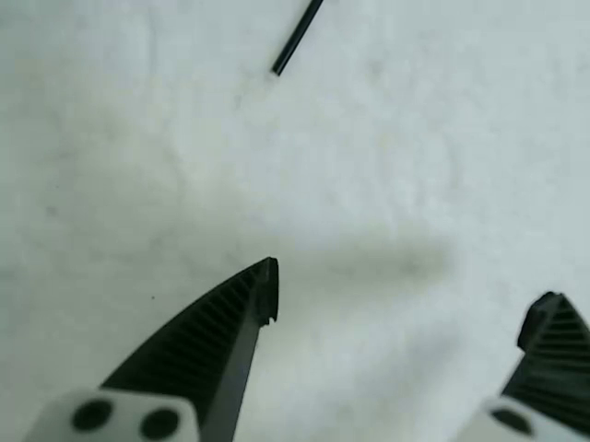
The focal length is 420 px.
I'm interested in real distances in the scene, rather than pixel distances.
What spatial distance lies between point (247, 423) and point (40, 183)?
109 millimetres

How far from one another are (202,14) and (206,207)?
6.5 centimetres

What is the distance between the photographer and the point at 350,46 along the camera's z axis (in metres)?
0.142

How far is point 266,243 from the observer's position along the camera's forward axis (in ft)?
0.469

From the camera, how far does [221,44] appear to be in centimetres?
14.2

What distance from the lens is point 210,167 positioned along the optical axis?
0.469 ft

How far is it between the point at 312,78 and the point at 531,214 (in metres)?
0.087

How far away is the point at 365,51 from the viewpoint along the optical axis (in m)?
0.142

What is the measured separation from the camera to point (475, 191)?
14.2 centimetres

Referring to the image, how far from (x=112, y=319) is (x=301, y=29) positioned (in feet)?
0.383

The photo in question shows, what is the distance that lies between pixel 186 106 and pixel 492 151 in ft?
0.344

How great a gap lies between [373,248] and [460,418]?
65 mm

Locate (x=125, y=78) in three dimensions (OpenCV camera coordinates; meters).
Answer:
(-0.056, -0.046, 0.143)

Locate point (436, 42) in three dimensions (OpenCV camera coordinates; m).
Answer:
(0.049, -0.058, 0.141)

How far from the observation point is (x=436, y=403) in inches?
5.67

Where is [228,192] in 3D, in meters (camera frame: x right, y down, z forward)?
(-0.021, -0.008, 0.143)

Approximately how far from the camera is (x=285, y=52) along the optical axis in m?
0.139

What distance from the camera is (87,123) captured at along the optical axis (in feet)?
0.470
